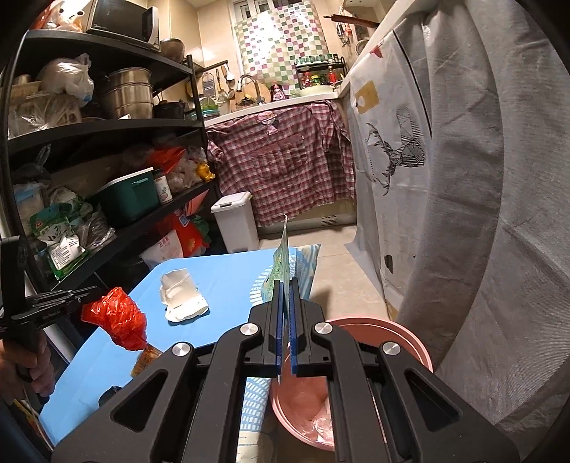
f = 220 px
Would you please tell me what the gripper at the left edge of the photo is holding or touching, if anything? It appears to be holding a crumpled red plastic bag.
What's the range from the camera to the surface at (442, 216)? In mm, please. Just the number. 243
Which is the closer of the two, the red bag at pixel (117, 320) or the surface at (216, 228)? red bag at pixel (117, 320)
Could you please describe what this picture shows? The picture shows a cluttered kitchen area with loaded black shelves on the left, a blue surface and a round pink basin in the middle, and a large grey cloth hanging on the right.
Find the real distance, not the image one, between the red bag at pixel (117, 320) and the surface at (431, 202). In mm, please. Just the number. 446
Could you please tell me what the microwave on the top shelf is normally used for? It is normally used for heating or cooking food.
